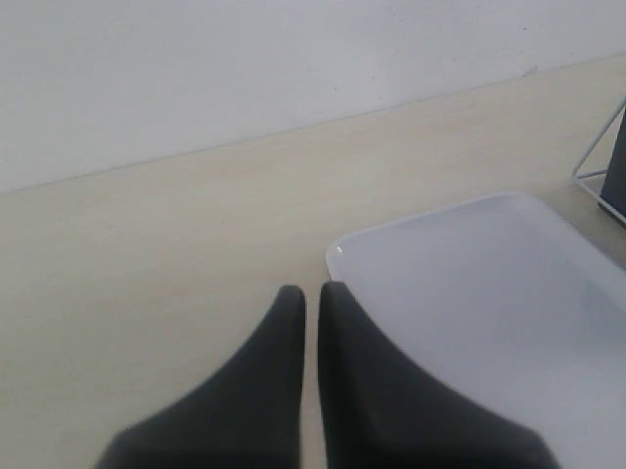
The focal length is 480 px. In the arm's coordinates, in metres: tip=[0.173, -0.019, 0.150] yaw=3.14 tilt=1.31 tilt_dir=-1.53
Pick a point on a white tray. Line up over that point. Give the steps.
White tray: at (469, 294)
Going straight down, the gripper lands: below the image
Error right in the image ~ 0.088 m
Error up in the image ~ 0.184 m
Image right, in the arm's axes = (cos(yaw), sin(yaw)) = (cos(3.14), sin(3.14)) = (-1.000, 0.002)
Image up, in the arm's axes = (-sin(yaw), cos(yaw)) = (-0.002, -1.000)
Move = error right * image right + error up * image up = 0.088 * (-1.000, 0.002) + 0.184 * (-0.002, -1.000) = (-0.088, -0.184) m
Goal = tip + move = (0.173, -0.019) + (-0.088, -0.184) = (0.085, -0.203) m
Distance to move = sqrt((-0.088)**2 + (-0.184)**2) = 0.204 m
Lined up before moving (within 0.02 m)? 0.204 >= 0.02, so no
